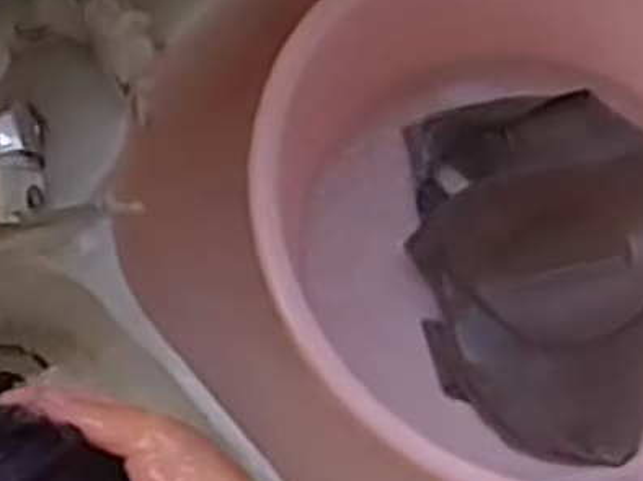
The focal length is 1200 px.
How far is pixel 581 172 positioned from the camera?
815mm

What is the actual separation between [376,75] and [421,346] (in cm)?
17.7

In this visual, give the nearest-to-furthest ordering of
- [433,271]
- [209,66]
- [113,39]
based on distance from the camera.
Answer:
[113,39] < [209,66] < [433,271]

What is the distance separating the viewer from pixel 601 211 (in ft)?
2.669

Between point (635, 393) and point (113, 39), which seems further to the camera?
point (635, 393)

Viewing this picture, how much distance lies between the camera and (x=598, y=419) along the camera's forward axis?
0.760 meters

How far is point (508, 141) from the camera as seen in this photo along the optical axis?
2.712 ft

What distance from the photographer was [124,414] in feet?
1.654

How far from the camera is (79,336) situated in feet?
2.275

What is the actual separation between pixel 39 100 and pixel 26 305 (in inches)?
5.12

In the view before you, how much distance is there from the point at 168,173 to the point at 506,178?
0.238m

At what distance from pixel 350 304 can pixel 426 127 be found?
0.481ft

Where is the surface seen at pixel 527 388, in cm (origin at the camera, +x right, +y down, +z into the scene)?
(12.8, 9.3, 76.4)

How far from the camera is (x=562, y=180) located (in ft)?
2.685

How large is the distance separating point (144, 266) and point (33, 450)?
0.256m

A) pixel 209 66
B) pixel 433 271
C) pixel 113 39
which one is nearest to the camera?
pixel 113 39

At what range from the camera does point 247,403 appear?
744 mm

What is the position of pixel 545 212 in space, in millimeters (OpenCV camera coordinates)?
(149, -18, 822)

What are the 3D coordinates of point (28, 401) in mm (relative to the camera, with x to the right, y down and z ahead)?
(-133, 74, 538)

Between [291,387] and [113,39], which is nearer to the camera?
[113,39]

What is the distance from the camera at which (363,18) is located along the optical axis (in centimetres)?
72.5

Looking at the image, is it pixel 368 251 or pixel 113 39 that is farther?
pixel 368 251

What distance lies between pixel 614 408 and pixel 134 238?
316 millimetres
